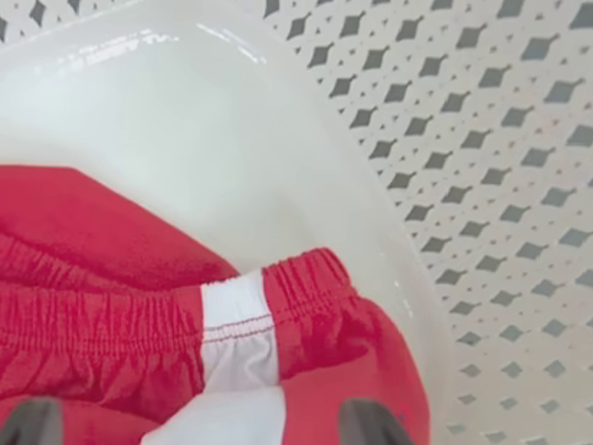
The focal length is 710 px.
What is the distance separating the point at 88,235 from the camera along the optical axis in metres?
0.21

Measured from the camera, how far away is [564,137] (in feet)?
0.63

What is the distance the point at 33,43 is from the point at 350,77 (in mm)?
99

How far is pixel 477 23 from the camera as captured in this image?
0.643ft

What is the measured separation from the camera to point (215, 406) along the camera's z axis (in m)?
0.17

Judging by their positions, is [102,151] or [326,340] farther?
[102,151]

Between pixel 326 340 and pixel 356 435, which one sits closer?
pixel 356 435

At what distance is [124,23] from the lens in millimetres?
230

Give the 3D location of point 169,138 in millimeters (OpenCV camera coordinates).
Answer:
(-43, -28, 239)

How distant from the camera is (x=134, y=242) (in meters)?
0.21

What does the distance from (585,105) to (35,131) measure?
0.515 ft

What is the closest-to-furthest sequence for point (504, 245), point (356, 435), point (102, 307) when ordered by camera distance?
point (356, 435), point (102, 307), point (504, 245)

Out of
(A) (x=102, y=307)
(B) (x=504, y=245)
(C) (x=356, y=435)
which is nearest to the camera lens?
(C) (x=356, y=435)

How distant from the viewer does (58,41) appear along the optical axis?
220 mm

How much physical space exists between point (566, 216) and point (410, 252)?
5.8 cm

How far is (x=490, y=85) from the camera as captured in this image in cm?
20.2

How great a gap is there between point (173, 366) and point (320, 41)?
113mm

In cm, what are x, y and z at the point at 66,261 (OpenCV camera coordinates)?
(-6.6, 1.1, 19.9)

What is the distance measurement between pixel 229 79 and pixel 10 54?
0.07 meters

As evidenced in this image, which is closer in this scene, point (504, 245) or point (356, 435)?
point (356, 435)

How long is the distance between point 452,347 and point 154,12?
0.15m

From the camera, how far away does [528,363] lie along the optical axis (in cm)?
21.6

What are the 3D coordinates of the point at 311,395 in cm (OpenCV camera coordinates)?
(0.4, 4.4, 17.9)
